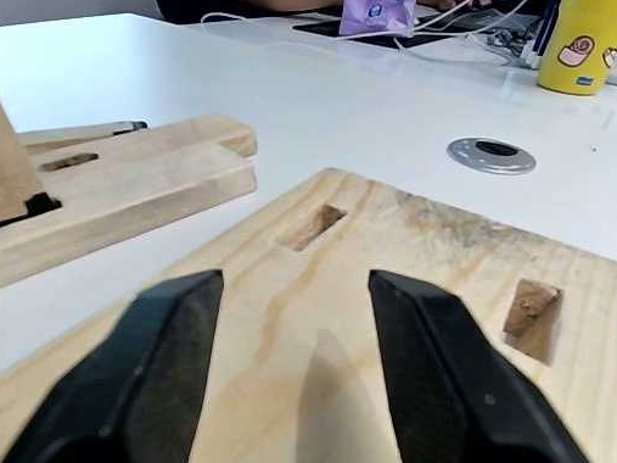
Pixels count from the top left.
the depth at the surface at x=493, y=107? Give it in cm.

38.8

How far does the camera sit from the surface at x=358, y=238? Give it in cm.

14.8

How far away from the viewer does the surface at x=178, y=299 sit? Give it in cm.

7.4

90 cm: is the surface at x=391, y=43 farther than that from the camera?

Nope

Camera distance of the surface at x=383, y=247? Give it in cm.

14.4

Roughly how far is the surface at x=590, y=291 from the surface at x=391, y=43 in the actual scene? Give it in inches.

25.1

